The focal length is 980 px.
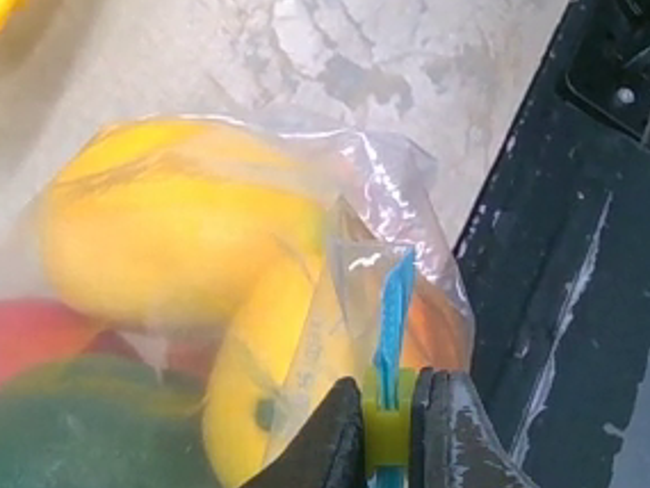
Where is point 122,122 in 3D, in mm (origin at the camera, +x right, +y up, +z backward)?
(-85, 52, -434)

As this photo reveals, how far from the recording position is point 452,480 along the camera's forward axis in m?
0.099

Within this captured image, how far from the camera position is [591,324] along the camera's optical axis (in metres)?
0.470

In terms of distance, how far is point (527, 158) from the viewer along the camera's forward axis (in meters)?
0.496

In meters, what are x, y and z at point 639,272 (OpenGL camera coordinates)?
(0.163, -0.015, -0.490)

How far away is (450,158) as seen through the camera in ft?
1.591

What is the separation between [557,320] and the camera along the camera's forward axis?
0.465m

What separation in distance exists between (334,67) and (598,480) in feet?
0.765

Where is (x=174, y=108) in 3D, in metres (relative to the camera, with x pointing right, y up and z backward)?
(-0.064, 0.060, -0.444)

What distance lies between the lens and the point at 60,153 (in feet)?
1.381

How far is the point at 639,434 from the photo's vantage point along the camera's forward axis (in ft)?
1.498

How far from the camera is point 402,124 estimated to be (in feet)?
1.583

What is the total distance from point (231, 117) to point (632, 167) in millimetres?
217

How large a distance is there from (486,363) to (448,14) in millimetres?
190

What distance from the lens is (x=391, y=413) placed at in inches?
5.11

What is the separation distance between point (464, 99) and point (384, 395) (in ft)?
1.262
